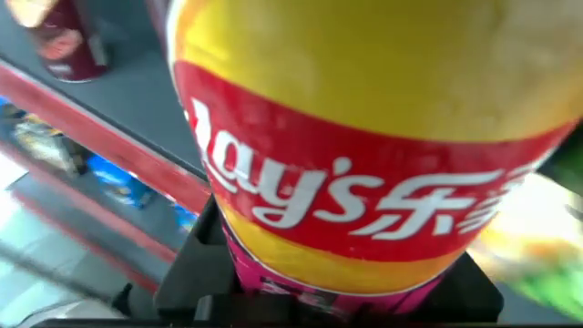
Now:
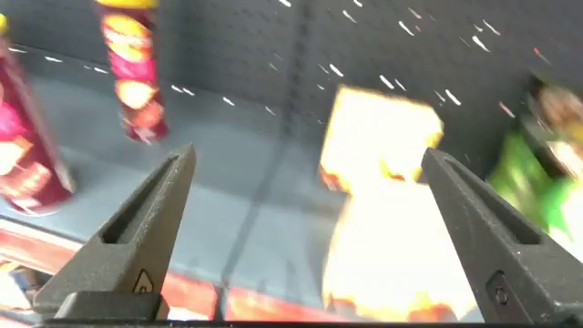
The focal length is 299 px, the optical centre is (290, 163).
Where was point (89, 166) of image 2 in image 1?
[124, 44]
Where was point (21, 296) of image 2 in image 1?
[70, 161]
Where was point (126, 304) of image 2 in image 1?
on the gripper
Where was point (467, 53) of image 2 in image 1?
out of view
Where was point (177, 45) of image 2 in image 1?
out of view
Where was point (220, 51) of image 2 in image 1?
out of view
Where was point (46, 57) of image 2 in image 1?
out of view
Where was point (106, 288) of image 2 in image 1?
on the gripper
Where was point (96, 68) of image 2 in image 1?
out of view
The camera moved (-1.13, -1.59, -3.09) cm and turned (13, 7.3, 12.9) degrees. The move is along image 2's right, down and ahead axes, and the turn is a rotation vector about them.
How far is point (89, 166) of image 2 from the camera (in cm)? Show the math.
Match in image 1: (124, 44)
Lens distortion: small
Corrected for the turn = (124, 44) rotated by (-13, -7.3, -12.9) degrees = (64, 155)
Shift in x = 64 − 89 = -25 px
Pixels from centre = 64 − 290 = -226 px
Depth = (focal length × move right − pixels from centre × move ahead) ÷ shift = (299 × (-1.13) − (-226) × (-3.09)) ÷ (-25) = (-337.87 − 698.34) ÷ (-25) = -1036.21 ÷ (-25) = 41.4 cm
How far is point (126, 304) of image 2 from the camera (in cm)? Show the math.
Match in image 1: it moves with the camera, so can't triangulate
Depth by eye ≈ 6.1 cm
